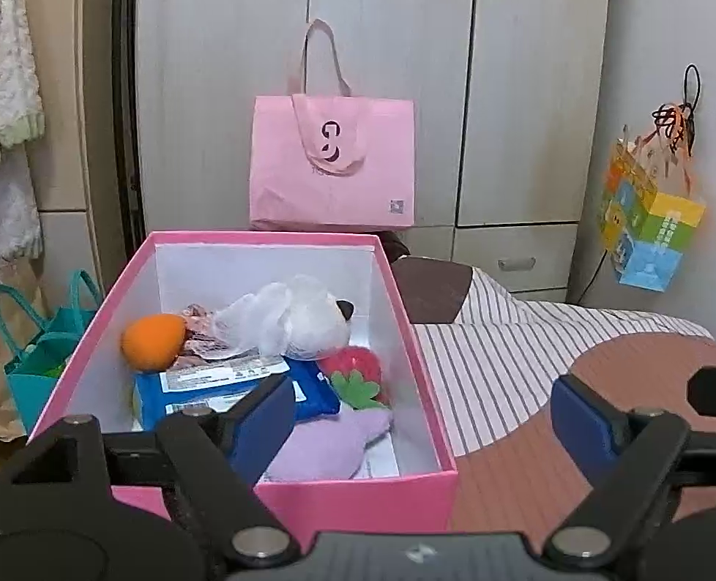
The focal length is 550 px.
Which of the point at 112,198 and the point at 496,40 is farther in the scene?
the point at 112,198

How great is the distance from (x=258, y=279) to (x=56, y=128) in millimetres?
839

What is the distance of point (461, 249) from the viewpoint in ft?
3.959

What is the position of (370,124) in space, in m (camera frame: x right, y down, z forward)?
(0.020, -0.299, 0.960)

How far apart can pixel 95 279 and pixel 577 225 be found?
111.8cm

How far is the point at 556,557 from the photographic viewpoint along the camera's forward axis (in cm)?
5.8

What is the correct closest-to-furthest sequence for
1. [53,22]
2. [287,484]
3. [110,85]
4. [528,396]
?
[287,484] → [528,396] → [53,22] → [110,85]

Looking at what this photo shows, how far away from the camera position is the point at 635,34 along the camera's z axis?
94.7 centimetres

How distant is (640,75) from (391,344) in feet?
3.044

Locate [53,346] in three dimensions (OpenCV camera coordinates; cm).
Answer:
(-61.0, 11.7, 96.7)

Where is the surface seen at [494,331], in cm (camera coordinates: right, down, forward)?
(13.2, 4.1, 52.1)

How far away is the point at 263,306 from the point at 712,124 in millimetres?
813

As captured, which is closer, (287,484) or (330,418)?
(287,484)

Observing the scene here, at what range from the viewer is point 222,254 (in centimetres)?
45.2

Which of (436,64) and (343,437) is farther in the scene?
(436,64)

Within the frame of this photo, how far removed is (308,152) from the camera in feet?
3.144

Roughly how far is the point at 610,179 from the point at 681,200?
0.233 metres

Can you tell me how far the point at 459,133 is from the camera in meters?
1.075

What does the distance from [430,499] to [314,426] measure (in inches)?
5.01

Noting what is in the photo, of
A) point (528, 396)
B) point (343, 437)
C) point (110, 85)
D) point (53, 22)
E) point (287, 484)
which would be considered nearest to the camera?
point (287, 484)

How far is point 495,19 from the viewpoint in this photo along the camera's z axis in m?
0.981

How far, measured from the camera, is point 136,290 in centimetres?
39.0

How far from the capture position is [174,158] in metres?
1.005
